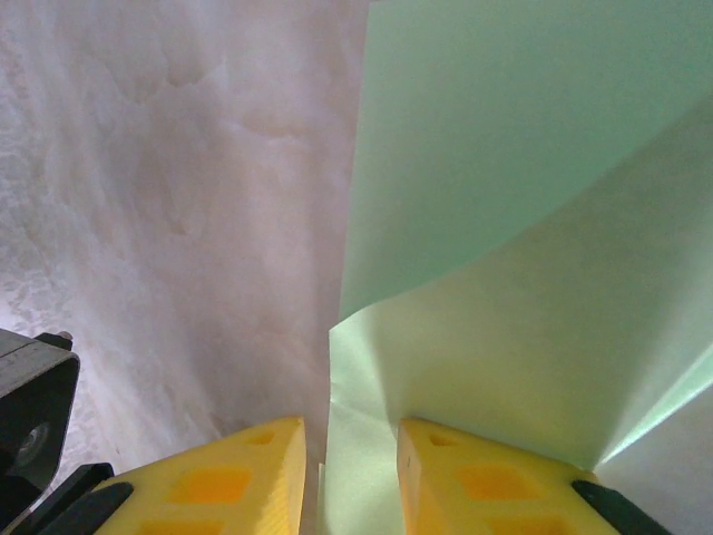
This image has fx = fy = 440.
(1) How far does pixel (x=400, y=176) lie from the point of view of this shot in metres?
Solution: I'd say 0.080 m.
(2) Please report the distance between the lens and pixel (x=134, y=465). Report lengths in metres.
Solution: About 0.239 m from the camera.
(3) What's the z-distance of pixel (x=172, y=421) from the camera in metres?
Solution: It's about 0.185 m away.
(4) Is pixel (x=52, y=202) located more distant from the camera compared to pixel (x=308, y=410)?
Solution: yes
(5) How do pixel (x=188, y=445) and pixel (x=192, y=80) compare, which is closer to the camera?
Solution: Looks like pixel (x=192, y=80).
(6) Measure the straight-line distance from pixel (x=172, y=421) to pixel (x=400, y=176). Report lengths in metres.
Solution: The distance is about 0.158 m.
